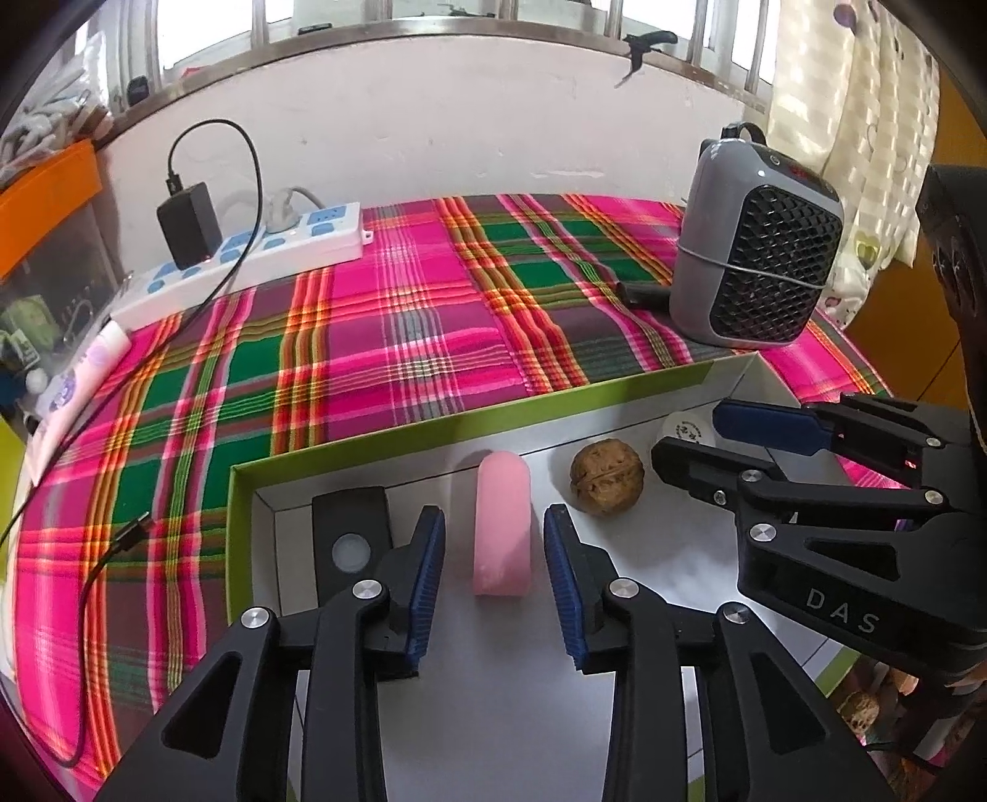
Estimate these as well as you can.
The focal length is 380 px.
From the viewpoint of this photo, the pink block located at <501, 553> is 11.0 cm away.
